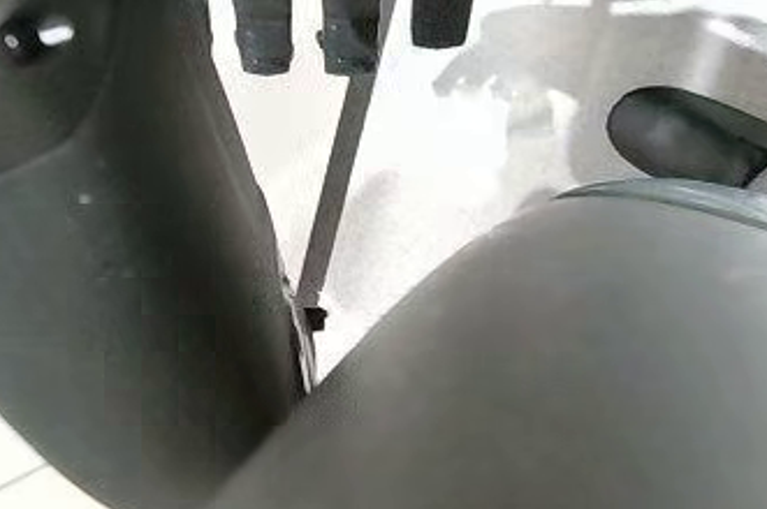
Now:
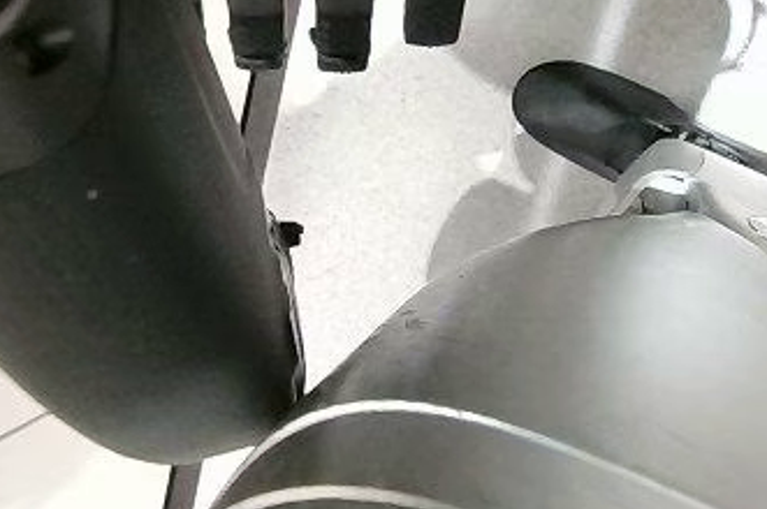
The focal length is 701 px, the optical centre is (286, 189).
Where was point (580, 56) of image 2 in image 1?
[673, 85]
